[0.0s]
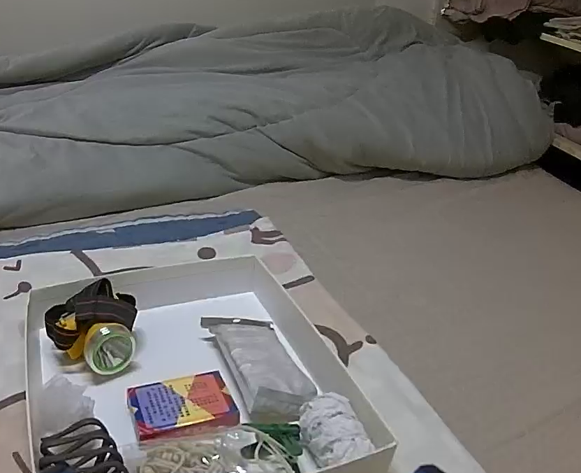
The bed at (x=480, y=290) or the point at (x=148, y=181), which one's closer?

bed at (x=480, y=290)

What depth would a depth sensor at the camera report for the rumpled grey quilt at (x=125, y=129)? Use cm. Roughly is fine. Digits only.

86

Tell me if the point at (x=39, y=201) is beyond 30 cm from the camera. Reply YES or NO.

YES

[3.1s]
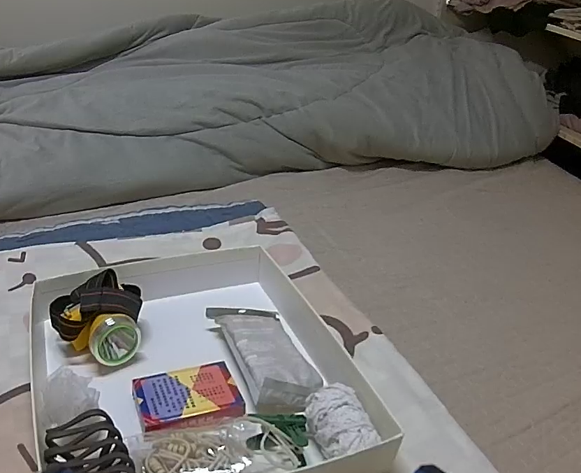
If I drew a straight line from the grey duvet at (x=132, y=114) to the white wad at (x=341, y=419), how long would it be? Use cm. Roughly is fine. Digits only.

67

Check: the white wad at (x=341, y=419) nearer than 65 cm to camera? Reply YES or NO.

YES

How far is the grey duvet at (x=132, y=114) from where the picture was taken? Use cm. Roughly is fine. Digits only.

86

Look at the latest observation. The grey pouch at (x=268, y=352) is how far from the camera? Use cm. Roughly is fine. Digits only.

49

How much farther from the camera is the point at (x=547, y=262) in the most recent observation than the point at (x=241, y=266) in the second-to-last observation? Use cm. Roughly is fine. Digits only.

17

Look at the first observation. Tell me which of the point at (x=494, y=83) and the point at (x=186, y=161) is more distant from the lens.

point at (x=494, y=83)

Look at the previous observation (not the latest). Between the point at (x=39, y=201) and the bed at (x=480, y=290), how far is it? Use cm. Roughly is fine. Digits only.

69

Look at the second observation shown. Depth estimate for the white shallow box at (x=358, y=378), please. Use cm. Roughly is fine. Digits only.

44

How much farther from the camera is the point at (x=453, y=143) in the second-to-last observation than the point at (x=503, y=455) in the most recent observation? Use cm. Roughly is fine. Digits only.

66

